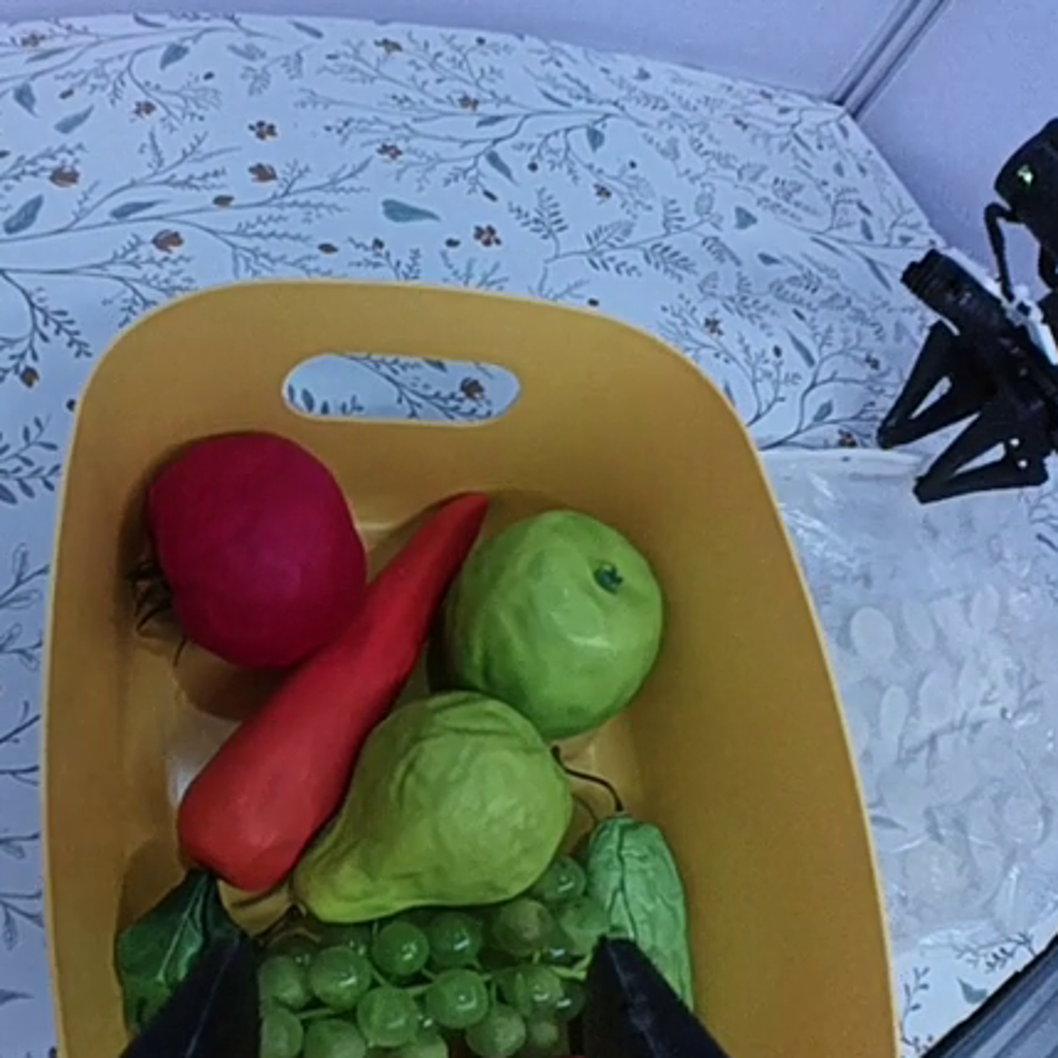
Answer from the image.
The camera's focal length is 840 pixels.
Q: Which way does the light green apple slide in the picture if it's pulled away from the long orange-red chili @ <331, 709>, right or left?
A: right
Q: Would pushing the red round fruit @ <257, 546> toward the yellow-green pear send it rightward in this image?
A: yes
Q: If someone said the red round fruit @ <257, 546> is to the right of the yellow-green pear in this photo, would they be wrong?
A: yes
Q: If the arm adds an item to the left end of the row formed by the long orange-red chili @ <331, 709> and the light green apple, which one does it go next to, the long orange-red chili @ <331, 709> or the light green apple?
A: the long orange-red chili
